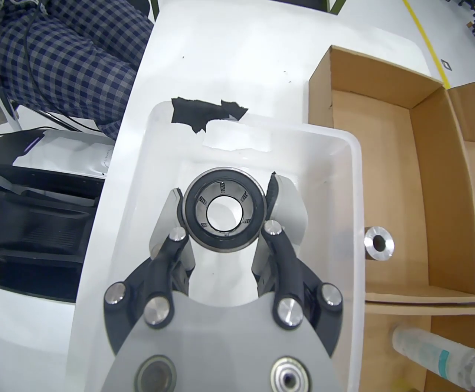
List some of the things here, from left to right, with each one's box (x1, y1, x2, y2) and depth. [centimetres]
- translucent plastic bin: [89, 102, 365, 392]; 19.7 cm
- black tape: [171, 97, 248, 134]; 16.4 cm
- silver metal cylinder: [364, 226, 395, 261]; 18.8 cm

